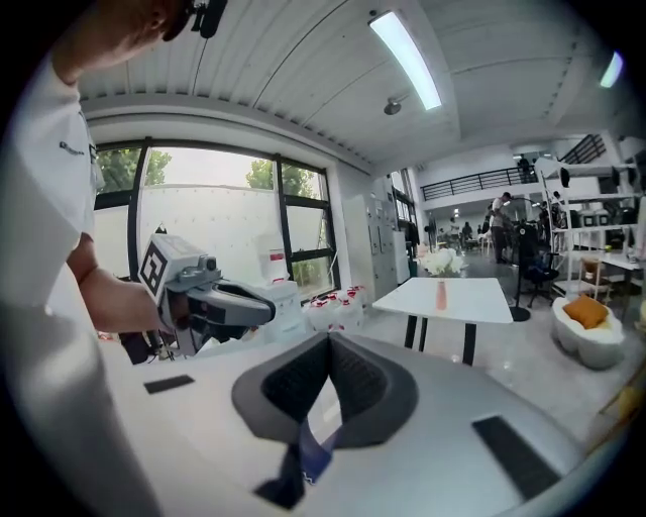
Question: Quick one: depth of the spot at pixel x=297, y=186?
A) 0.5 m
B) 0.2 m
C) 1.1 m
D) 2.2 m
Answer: D)

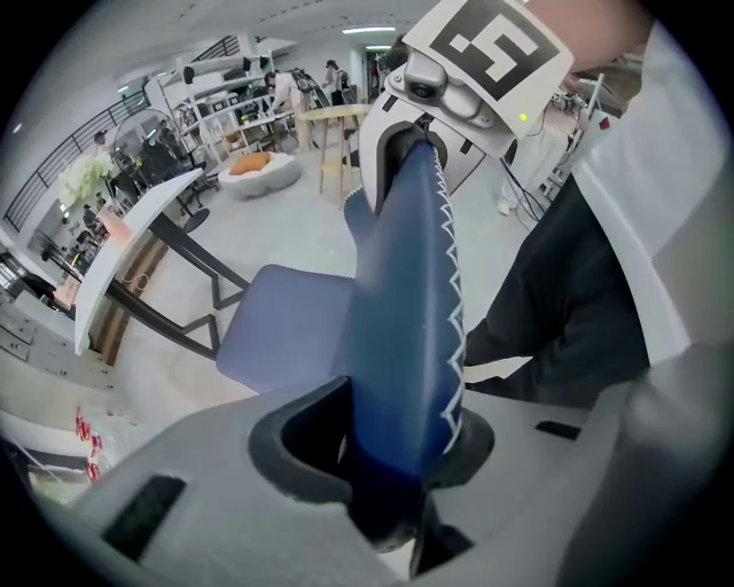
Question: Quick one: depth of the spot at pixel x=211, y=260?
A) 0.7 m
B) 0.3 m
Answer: A)

